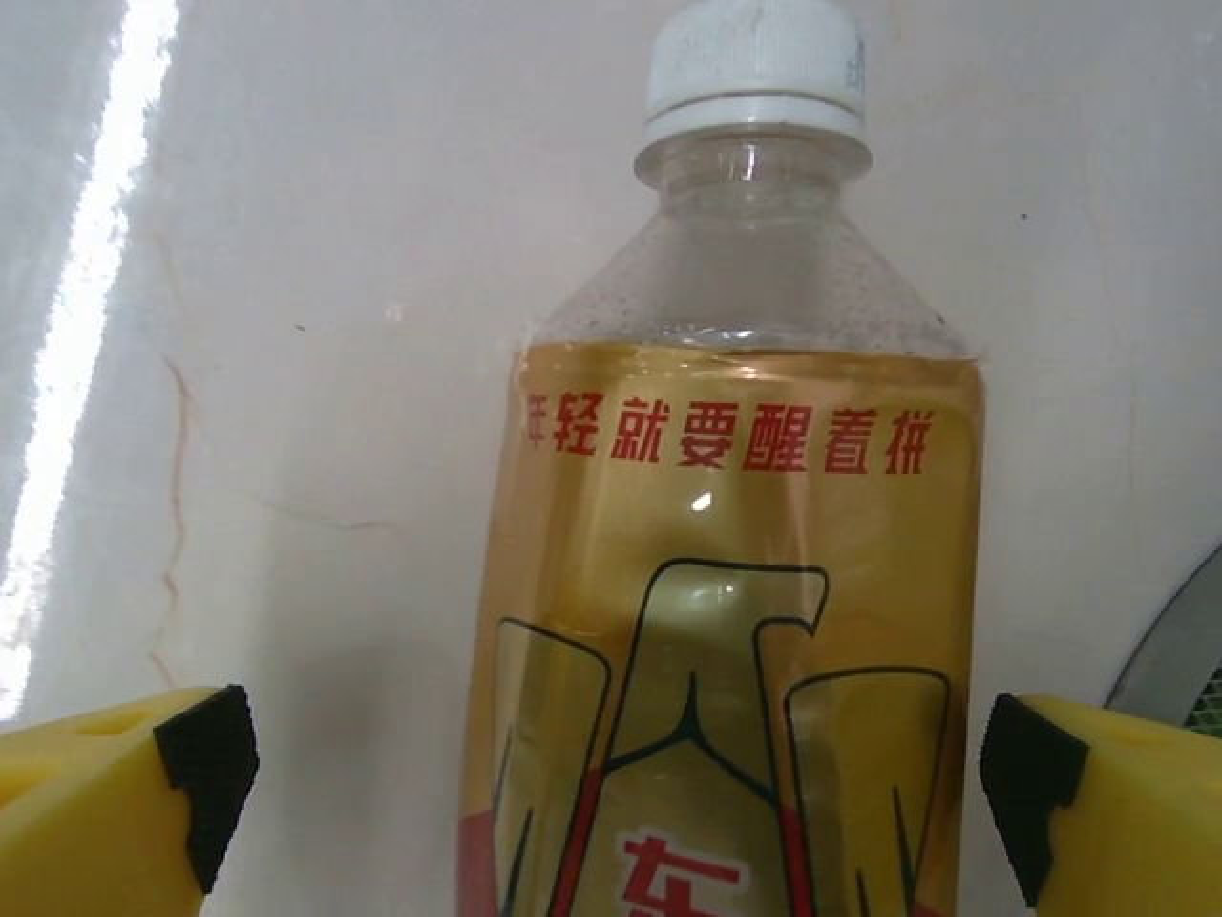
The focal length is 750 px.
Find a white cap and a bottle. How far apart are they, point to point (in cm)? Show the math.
White cap: at (736, 62), depth ≈ 9.1 cm
Bottle: at (718, 682), depth ≈ 7.9 cm
Difference across the image ≈ 7.2 cm
Depth difference = 9.1 − 7.9 = 1.2 cm
Distance = √(difference across the image² + depth difference²) = √(7.2² + 1.2²) = 7.3 cm
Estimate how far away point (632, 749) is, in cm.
8.3
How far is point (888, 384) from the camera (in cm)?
7.8
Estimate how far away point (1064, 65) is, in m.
0.150
